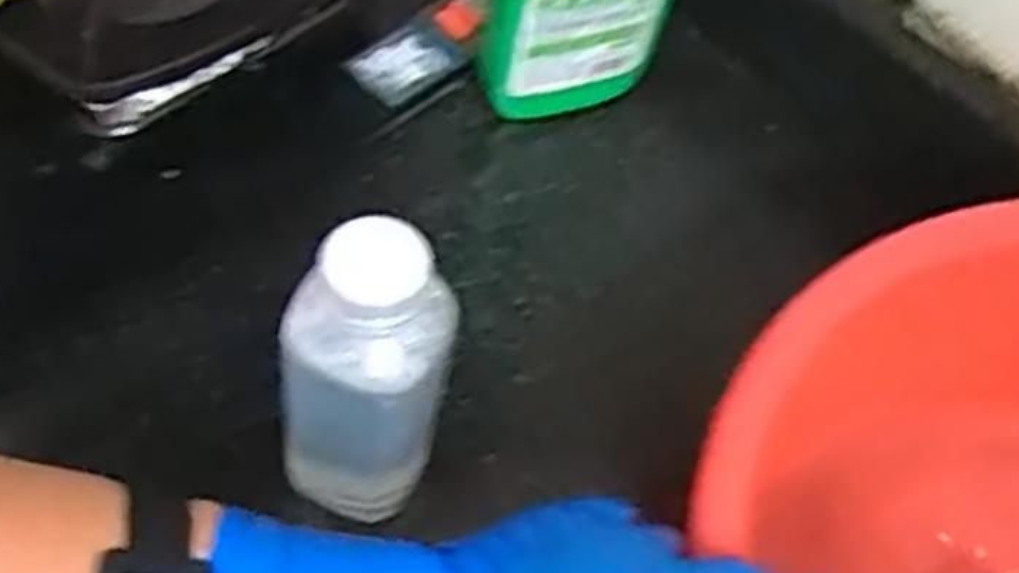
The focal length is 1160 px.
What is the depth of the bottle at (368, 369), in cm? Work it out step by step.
Endpoints: (398, 219), (325, 511)
Physical size ~ 12.9 cm
Apparent size = sqrt((398 - 325)**2 + (511 - 219)**2) = 301 px
Distance from the camera = focal length * physical size / apparent size = 1160 * 12.9 / 301 = 49.7 cm
